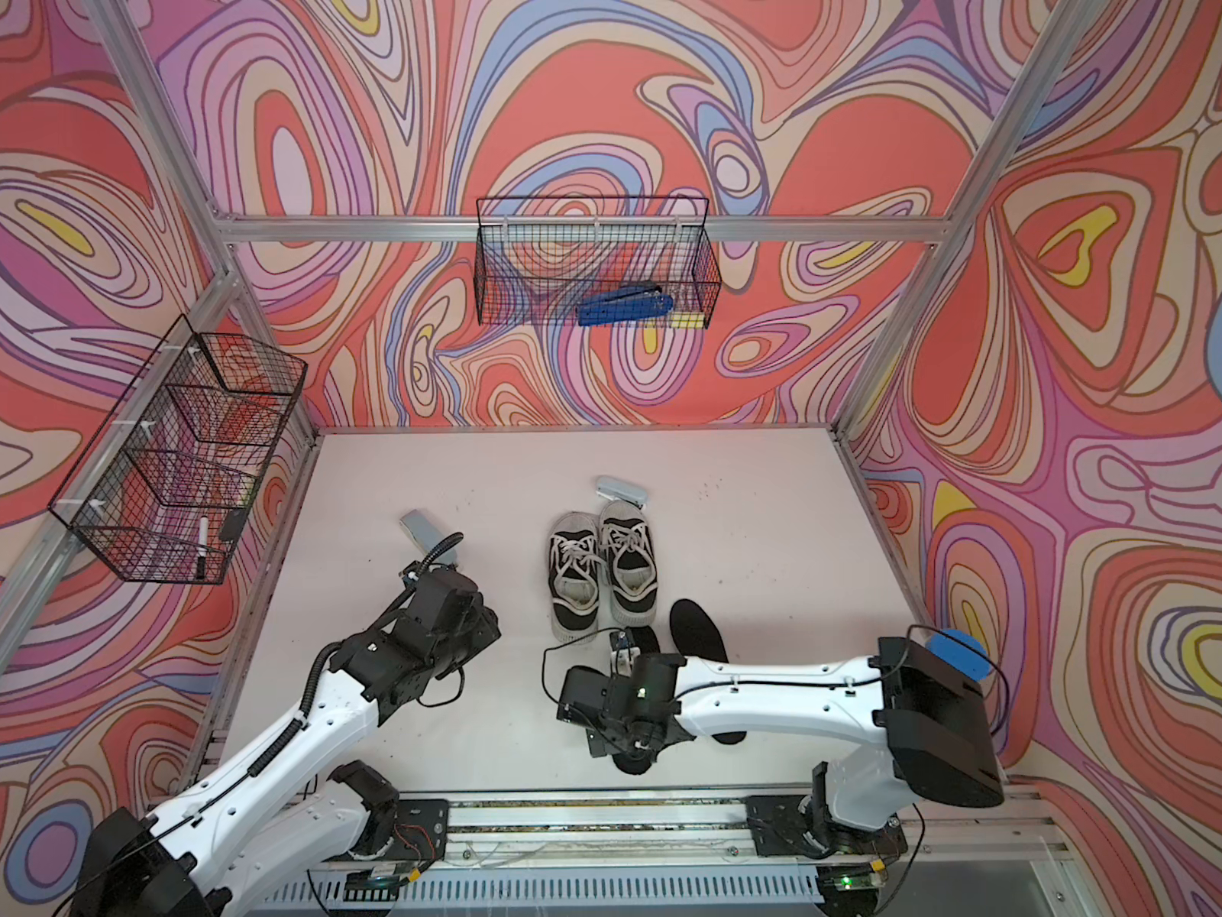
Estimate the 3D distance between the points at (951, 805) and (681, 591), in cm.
54.0
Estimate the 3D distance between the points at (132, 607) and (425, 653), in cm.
45.7
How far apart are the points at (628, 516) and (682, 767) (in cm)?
42.2
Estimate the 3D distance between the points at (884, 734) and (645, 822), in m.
0.450
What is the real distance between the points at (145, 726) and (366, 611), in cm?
41.5
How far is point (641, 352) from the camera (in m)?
1.128
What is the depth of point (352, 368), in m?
1.147
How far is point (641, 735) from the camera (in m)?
0.543
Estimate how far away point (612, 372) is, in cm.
116.7
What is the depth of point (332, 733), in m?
0.494
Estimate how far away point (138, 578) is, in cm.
78.2
